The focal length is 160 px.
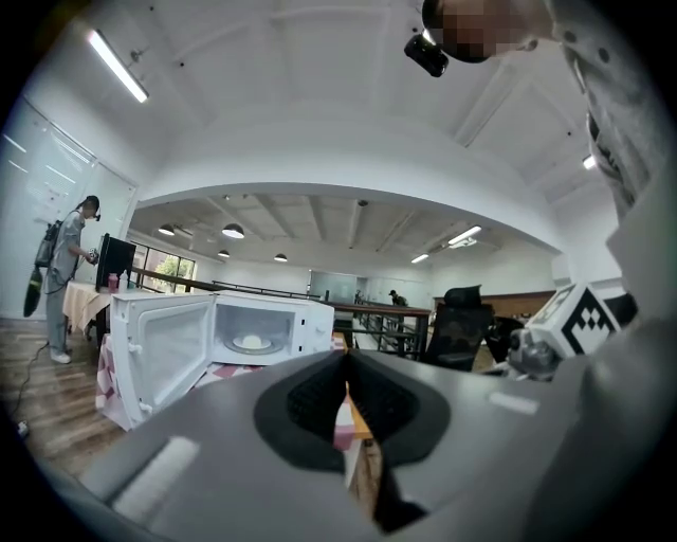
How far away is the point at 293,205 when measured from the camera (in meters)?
4.25

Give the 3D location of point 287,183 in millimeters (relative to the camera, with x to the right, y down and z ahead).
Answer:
(-597, -966, 1595)

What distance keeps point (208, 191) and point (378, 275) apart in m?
4.74

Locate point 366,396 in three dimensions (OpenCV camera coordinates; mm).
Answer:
(16, 79, 85)

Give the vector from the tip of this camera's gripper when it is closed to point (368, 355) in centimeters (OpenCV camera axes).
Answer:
(1.1, 0.5, -0.8)

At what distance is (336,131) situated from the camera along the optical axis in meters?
1.71

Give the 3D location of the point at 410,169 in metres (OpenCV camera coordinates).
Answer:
(0.853, -1.233, 1.672)

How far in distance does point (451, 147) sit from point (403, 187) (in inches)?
52.82

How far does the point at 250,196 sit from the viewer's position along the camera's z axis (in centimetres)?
357.4

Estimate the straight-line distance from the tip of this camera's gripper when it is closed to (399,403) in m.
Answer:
0.06

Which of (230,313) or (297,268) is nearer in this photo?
(230,313)

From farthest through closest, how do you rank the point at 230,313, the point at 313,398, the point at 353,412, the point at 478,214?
the point at 478,214 → the point at 230,313 → the point at 353,412 → the point at 313,398

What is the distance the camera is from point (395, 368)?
0.08 m

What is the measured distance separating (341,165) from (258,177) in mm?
970

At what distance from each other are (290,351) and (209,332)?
298 mm

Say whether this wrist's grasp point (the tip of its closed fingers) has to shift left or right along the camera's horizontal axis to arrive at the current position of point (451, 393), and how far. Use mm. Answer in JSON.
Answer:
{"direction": "right", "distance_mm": 35}

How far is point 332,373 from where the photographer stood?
3.67 inches

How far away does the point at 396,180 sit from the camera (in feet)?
5.37

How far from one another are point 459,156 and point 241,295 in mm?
3075

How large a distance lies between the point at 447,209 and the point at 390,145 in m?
1.09

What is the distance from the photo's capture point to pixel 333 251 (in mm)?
5182

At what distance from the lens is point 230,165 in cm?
162.7

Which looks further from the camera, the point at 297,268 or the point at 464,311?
the point at 297,268

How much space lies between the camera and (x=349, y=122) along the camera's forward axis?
173.4cm

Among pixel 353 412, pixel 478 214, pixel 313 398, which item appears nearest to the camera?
pixel 313 398

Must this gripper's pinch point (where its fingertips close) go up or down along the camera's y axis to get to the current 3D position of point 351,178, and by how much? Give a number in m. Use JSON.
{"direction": "up", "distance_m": 1.072}
